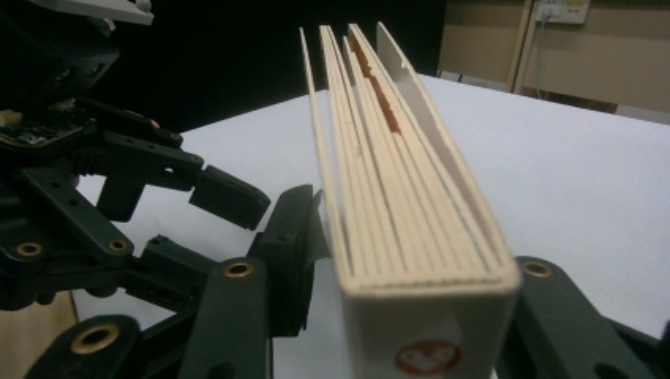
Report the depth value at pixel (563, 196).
25.7 cm
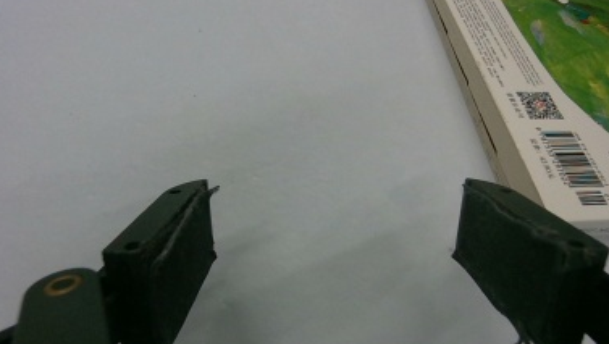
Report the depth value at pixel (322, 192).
13.0 cm
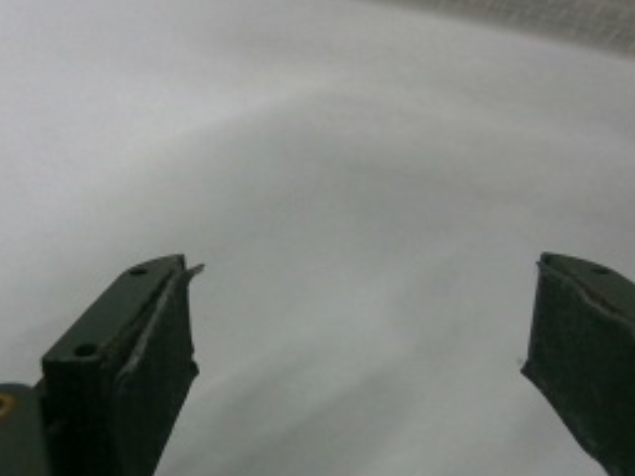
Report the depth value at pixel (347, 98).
19.6 cm
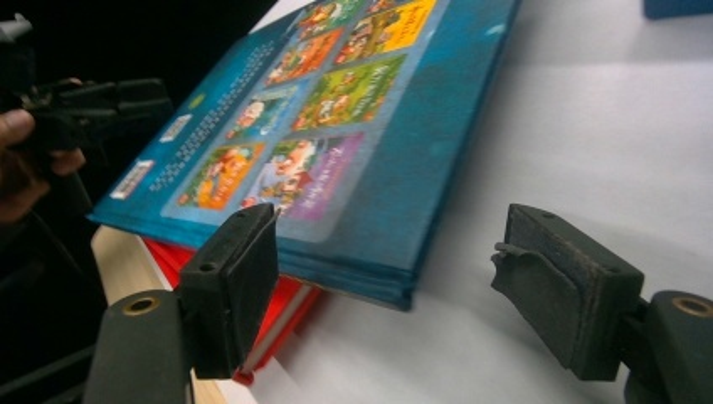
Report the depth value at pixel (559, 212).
12.8 cm
